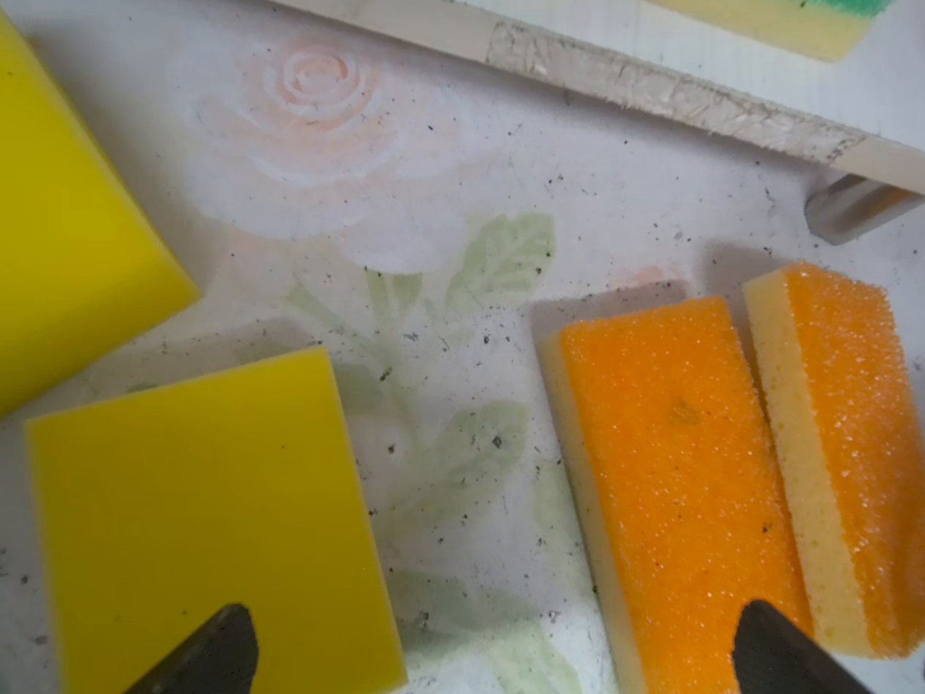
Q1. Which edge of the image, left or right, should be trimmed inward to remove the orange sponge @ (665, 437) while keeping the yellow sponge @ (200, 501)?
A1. Right

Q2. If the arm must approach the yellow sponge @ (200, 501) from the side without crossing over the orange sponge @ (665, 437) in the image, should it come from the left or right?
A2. Left

